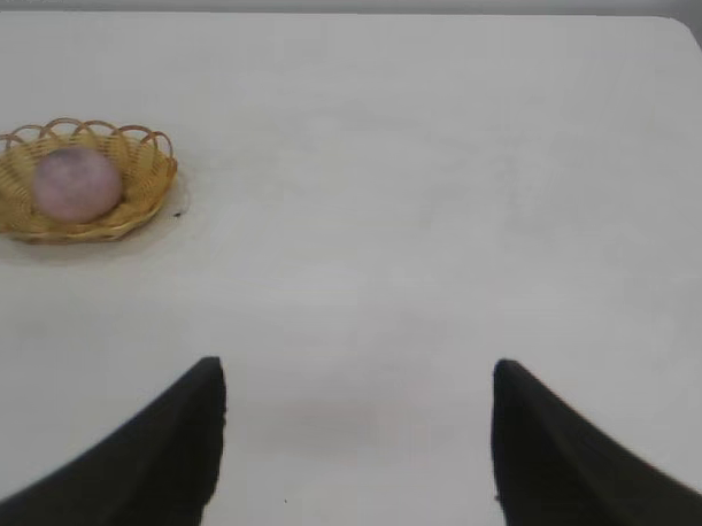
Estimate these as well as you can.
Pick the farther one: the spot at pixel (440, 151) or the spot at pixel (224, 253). The spot at pixel (440, 151) is more distant.
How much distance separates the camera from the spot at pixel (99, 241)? Maybe 16.9 inches.
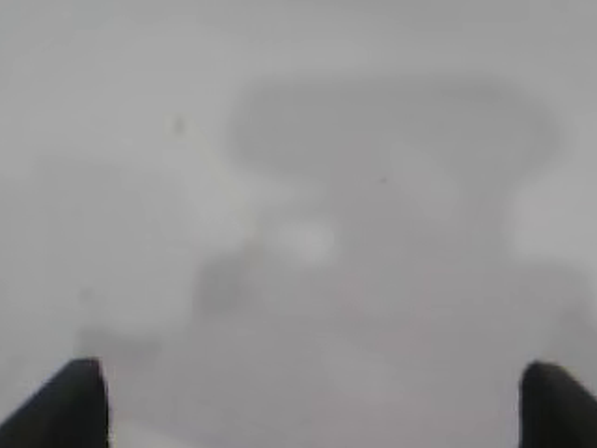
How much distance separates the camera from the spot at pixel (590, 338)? Maybe 10.2 inches.
